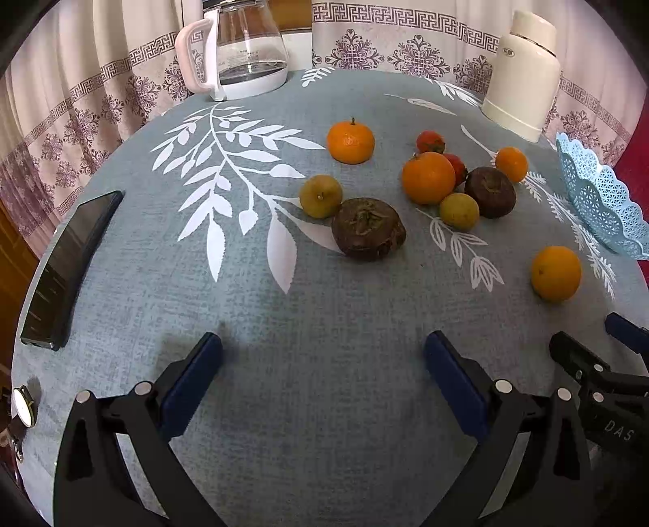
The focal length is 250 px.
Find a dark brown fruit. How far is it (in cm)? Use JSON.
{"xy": [368, 229], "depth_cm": 12.7}
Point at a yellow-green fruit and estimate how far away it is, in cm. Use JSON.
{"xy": [458, 209], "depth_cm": 14.2}
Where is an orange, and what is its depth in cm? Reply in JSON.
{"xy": [429, 174], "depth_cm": 14.7}
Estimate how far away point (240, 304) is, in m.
0.123
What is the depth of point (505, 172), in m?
0.182
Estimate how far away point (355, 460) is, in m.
0.079
